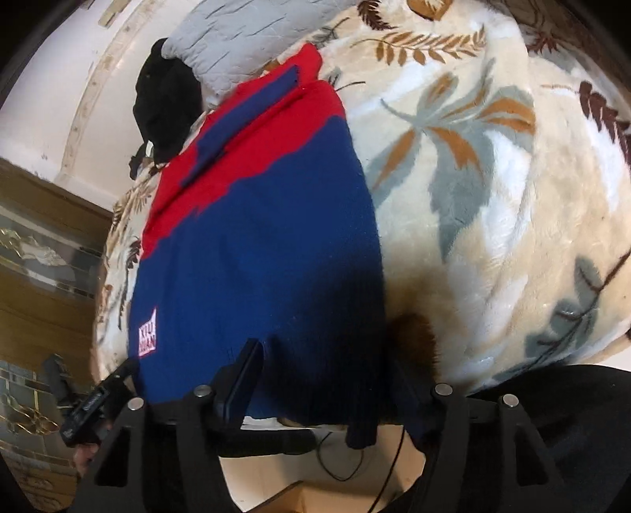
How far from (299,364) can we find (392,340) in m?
0.053

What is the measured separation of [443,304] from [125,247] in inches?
29.16

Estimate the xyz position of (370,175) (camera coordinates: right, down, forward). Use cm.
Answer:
(3.1, -6.4, 13.9)

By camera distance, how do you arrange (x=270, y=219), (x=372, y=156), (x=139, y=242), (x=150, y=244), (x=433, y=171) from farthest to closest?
(x=139, y=242)
(x=150, y=244)
(x=270, y=219)
(x=372, y=156)
(x=433, y=171)

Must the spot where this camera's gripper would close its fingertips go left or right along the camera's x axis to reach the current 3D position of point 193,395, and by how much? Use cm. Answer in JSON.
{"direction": "left", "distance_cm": 4.6}

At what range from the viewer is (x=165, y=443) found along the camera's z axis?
5.7 centimetres

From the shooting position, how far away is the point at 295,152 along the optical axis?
0.185 m

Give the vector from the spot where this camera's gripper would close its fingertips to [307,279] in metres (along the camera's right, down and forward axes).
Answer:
(-0.008, -0.036, 0.009)

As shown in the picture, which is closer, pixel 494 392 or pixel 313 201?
pixel 494 392

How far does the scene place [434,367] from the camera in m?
0.100

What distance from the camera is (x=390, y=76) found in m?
0.165

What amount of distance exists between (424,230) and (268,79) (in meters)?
0.392

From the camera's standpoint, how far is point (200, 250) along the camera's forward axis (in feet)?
0.724

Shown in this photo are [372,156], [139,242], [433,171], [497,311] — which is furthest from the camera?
[139,242]

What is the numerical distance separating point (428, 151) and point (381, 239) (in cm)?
6.2

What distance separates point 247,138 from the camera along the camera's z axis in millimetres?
260

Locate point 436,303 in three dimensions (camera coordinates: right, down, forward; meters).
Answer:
(0.054, 0.012, 0.103)

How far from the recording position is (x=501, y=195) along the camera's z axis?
8.4cm

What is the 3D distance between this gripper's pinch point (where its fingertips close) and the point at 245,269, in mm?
81

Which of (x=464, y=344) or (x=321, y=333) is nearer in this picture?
(x=464, y=344)

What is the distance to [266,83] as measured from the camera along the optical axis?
0.284m

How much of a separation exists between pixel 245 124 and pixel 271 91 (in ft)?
0.197

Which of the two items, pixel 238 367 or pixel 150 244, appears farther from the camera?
pixel 150 244

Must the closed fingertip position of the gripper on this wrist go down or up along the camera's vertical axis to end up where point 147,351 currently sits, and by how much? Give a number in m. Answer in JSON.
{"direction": "down", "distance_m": 0.057}

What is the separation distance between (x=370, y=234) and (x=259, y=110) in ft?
0.835

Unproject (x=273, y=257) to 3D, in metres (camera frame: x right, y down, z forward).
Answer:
(-0.031, -0.013, 0.158)

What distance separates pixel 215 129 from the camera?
30.3 cm
